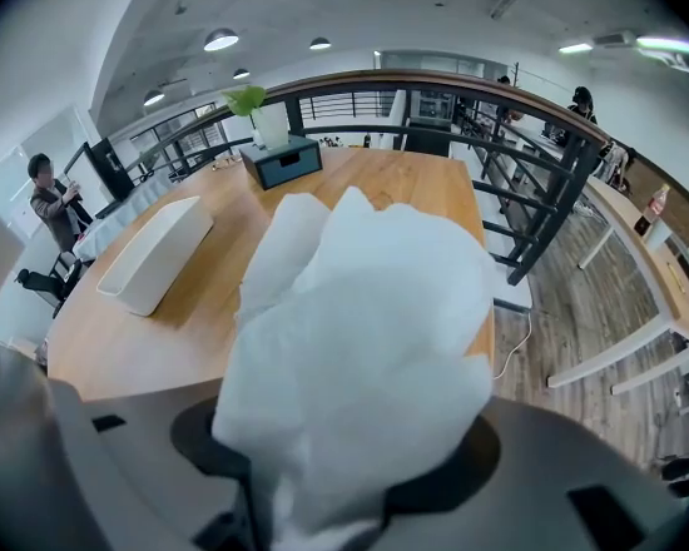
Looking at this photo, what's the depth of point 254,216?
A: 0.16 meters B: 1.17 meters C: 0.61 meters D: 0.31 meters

D

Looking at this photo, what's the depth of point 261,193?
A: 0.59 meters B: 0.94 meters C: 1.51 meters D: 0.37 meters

D

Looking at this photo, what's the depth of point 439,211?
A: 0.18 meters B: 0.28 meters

B

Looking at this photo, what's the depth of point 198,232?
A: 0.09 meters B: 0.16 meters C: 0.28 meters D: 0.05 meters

C

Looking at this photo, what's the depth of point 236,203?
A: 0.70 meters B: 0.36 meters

B

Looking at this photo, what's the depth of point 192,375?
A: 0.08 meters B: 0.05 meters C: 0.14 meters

C

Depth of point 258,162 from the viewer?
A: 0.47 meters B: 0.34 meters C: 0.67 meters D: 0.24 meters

B

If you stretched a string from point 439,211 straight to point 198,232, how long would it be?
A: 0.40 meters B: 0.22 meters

A

